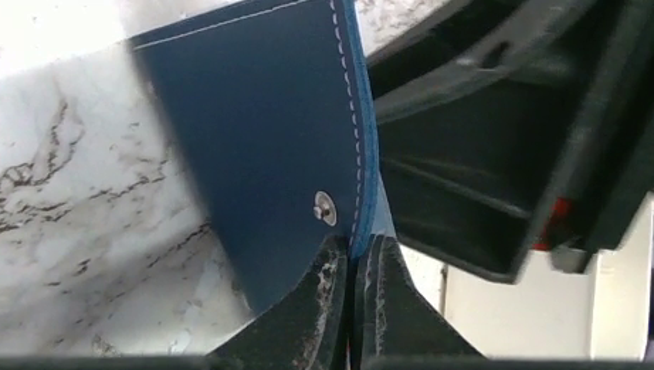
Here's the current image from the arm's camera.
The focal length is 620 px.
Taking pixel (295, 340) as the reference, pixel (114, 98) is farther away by 9.2 cm.
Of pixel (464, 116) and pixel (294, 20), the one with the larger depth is pixel (464, 116).
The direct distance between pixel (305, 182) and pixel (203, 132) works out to 4.1 cm.
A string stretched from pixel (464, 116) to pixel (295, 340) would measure 9.3 cm.
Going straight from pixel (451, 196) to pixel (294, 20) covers 7.0 cm.
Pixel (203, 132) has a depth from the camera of 17.5 cm.
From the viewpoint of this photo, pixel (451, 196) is 17.1 cm away.
